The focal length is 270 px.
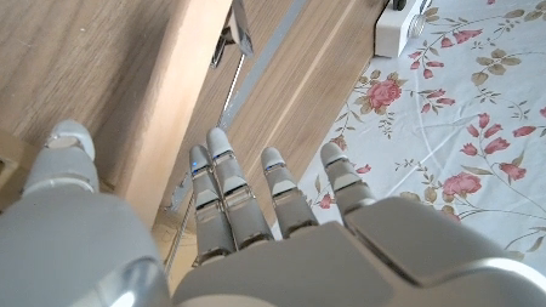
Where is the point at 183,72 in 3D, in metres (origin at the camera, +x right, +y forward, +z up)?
(-0.048, 0.141, 0.040)

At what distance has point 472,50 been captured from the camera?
0.54 m

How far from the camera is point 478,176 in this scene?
0.45 m

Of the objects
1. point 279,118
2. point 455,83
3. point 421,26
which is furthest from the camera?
point 421,26

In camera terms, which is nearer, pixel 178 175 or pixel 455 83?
pixel 178 175

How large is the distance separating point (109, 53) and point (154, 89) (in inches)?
2.99

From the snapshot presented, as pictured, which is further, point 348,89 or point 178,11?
point 348,89

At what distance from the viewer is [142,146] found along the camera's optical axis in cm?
13.3

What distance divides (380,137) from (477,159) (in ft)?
0.43

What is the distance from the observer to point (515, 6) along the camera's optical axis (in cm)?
55.4

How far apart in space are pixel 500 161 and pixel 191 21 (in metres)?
0.48

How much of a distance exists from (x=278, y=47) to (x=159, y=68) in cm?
22.4

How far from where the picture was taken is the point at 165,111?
13.9cm

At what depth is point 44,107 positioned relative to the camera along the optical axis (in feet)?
0.49

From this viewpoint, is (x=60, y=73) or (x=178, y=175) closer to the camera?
(x=60, y=73)

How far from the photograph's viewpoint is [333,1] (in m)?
0.40

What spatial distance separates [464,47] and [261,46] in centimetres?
41.7

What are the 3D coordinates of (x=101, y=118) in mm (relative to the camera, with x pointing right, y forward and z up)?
(-127, 183, 25)

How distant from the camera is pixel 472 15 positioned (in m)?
0.58

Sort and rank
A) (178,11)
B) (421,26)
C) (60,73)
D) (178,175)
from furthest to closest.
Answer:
(421,26)
(178,175)
(60,73)
(178,11)

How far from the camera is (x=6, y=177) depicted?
0.309ft

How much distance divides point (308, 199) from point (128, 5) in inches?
16.18

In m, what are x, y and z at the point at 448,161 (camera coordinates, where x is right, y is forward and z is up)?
(0.260, 0.471, -0.015)
